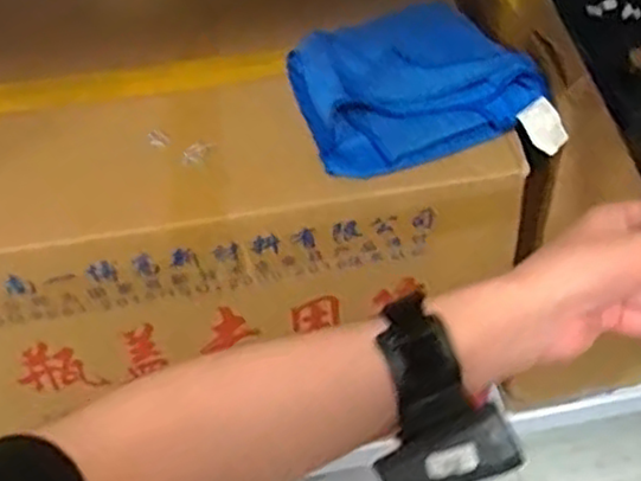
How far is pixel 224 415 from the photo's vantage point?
0.386m

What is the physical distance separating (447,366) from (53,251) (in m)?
0.397

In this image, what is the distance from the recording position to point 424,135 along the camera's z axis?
0.689 metres

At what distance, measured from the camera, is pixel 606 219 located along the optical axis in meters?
0.440

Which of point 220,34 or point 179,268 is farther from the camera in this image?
point 220,34

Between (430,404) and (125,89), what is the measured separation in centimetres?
51.0

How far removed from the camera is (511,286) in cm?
41.2

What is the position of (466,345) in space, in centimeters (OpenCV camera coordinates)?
(7.3, 5.3, 40.5)

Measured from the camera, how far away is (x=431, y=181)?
0.679 m

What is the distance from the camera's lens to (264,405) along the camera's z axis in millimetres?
392

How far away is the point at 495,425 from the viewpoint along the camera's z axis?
39.8cm

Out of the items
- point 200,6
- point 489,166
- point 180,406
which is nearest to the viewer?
point 180,406

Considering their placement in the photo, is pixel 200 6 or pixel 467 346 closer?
pixel 467 346

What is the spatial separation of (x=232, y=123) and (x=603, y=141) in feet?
1.075

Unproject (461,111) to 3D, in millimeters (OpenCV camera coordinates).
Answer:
(121, -110, 690)

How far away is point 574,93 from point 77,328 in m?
0.486

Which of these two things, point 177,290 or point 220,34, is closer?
point 177,290

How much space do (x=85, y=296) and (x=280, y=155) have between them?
204mm

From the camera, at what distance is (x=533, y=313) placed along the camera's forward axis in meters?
0.408

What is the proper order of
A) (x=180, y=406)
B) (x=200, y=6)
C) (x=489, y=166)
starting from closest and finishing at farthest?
(x=180, y=406), (x=489, y=166), (x=200, y=6)

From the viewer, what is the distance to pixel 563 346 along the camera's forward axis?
0.426 meters

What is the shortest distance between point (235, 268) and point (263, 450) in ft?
1.056

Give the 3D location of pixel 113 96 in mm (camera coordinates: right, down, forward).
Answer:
(-196, -137, 787)
